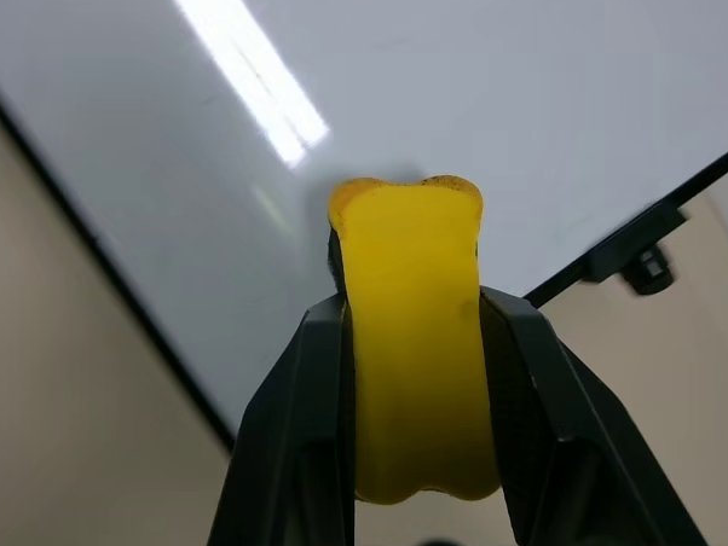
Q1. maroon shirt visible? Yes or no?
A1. No

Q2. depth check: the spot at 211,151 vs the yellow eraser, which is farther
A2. spot at 211,151

